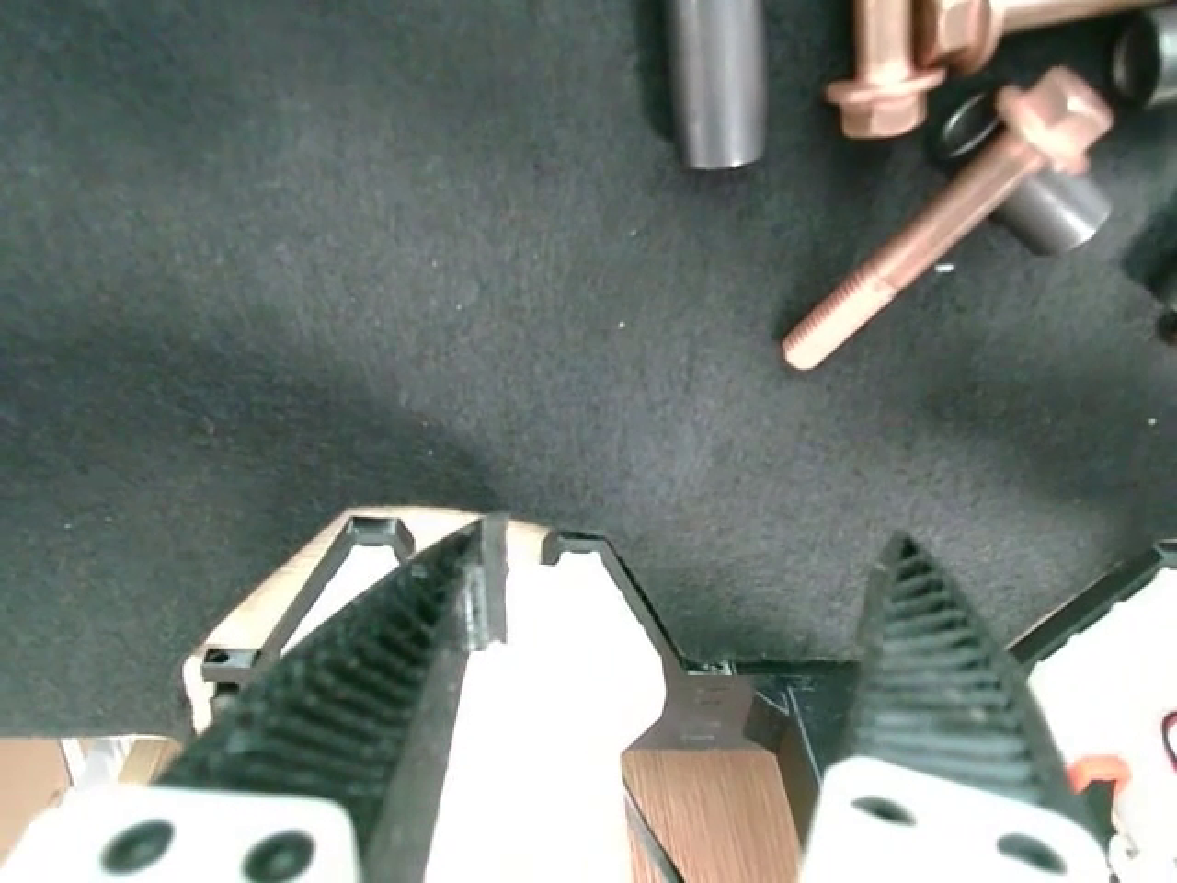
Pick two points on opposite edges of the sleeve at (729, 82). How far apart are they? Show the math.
True span ~ 1.6 cm
Opposite edges: (674, 86), (766, 80)
Apparent span = sqrt((766 - 674)**2 + (86 - 80)**2) = 92 px
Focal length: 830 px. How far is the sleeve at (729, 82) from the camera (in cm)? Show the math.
Depth = focal length * true span / apparent span = 830 * 1.6 / 92 = 14.4 cm
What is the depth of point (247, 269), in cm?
17.8
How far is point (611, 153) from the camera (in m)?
0.17
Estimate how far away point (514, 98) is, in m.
0.16
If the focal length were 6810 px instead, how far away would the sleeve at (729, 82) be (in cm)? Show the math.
Depth = focal length * true span / apparent span = 6810 * 1.6 / 92 = 118.4 cm
